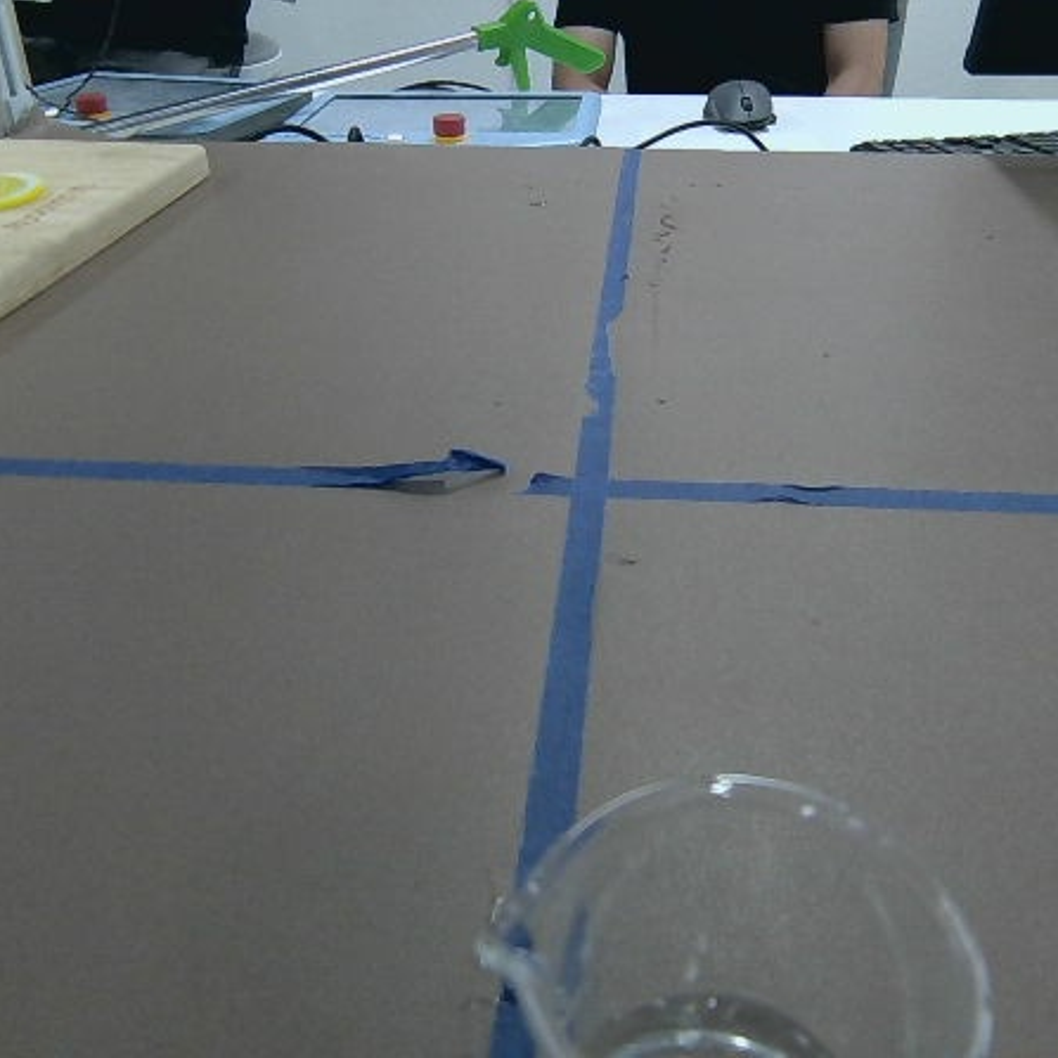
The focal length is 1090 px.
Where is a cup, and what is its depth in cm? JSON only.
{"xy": [725, 914], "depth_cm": 19.5}
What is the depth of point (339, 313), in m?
0.437
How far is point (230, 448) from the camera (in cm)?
34.1
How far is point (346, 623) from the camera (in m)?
0.266
